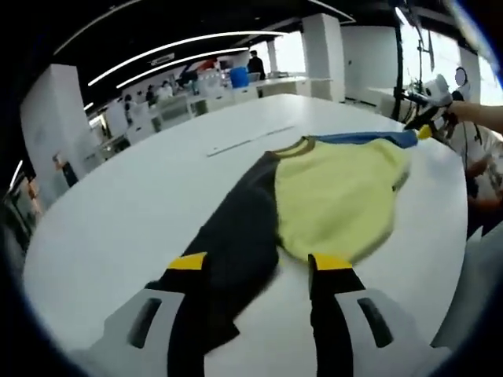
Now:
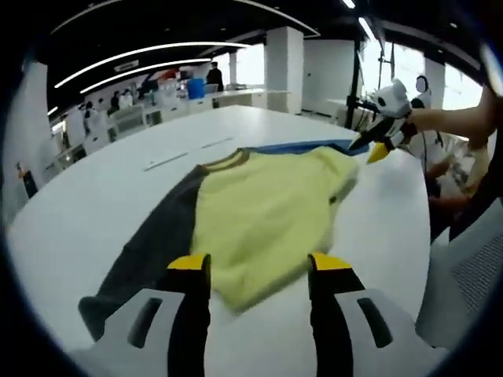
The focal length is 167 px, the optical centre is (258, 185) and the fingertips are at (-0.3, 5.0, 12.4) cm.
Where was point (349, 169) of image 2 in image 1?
[404, 161]
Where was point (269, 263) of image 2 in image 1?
[346, 241]
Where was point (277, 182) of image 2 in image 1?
[344, 170]
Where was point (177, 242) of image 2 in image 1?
[261, 222]
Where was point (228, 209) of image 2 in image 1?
[305, 192]
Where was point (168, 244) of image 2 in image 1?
[252, 224]
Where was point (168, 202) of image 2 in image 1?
[244, 186]
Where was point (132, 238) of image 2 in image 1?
[209, 220]
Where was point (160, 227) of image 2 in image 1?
[241, 209]
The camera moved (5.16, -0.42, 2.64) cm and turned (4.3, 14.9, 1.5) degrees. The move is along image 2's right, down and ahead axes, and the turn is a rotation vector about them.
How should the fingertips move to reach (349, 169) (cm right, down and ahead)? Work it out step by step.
In image 1: (404, 161)
Lens distortion: too large to triangulate
Depth by eye ≈ 28.4 cm
Right of the camera ≈ 17.3 cm
Down from the camera ≈ -3.1 cm
Offset = (right, down, depth) − fingertips = (17.3, -3.1, 28.4) − (-0.3, 5.0, 12.4) = (17.6, -8.1, 16.0) cm
Would closing now pinch that exact spot? no
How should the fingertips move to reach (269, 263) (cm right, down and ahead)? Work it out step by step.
In image 1: (346, 241)
Lens distortion: too large to triangulate
Depth by eye ≈ 17.0 cm
Right of the camera ≈ 1.2 cm
Down from the camera ≈ 8.6 cm
Offset = (right, down, depth) − fingertips = (1.2, 8.6, 17.0) − (-0.3, 5.0, 12.4) = (1.5, 3.6, 4.6) cm
Would closing now pinch that exact spot? no
